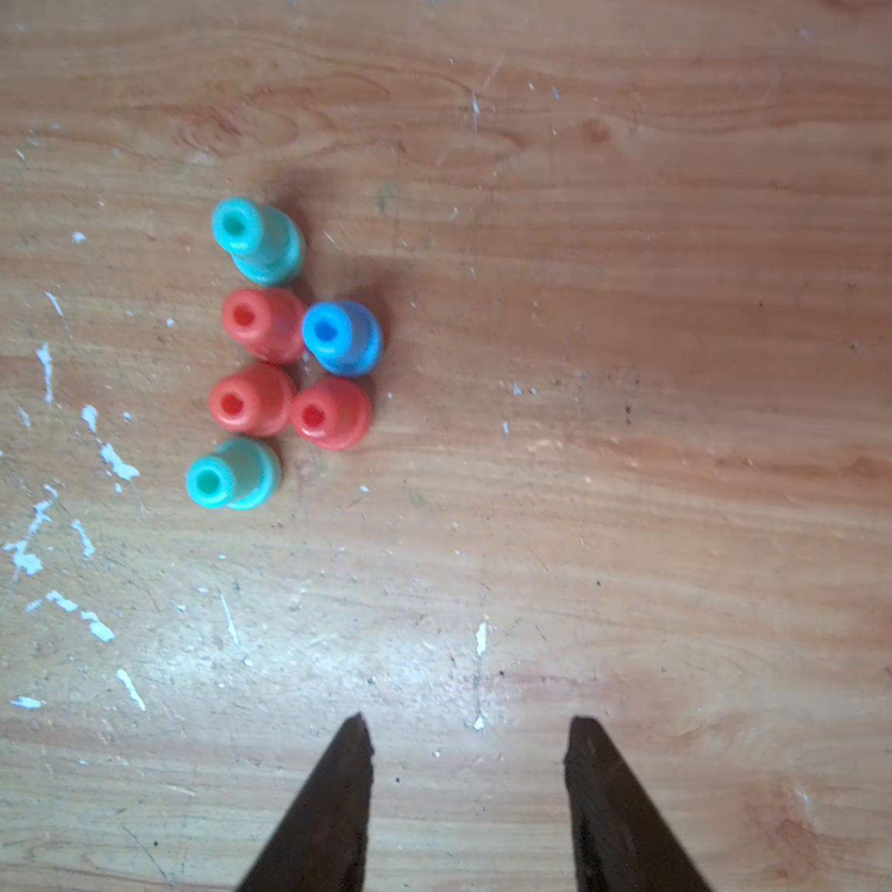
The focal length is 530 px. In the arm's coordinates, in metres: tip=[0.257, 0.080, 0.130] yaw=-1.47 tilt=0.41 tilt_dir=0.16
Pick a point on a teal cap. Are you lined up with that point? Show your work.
Teal cap: at (233, 477)
Where the gripper would land: (483, 570)
Offset right in the image ~ -0.086 m
Offset up in the image ~ 0.038 m
Image right, in the arm's axes = (cos(yaw), sin(yaw)) = (cos(-1.47), sin(-1.47)) = (0.101, -0.995)
Image up, in the arm's axes = (-sin(yaw), cos(yaw)) = (0.995, 0.101)
Move = offset right * image right + offset up * image up = -0.086 * (0.101, -0.995) + 0.038 * (0.995, 0.101) = (0.029, 0.089) m
Target = tip + move = (0.257, 0.080) + (0.029, 0.089) = (0.286, 0.169) m
Length of the move = sqrt(0.029**2 + 0.089**2) = 0.094 m
Lined up (within 0.02 m)? 0.094 >= 0.02, so no
